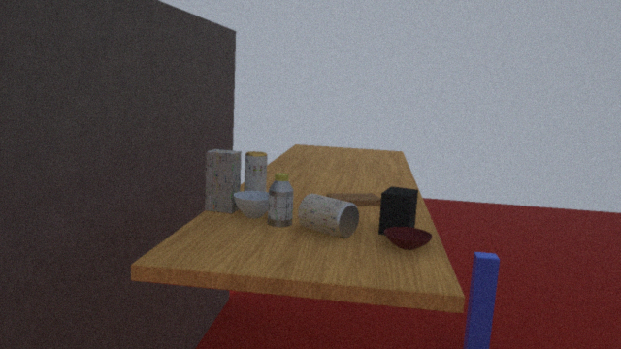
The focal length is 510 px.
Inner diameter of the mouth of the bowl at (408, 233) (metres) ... 0.09
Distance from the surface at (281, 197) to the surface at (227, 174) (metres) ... 0.16
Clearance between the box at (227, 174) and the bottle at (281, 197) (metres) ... 0.10
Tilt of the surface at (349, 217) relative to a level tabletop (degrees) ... 90
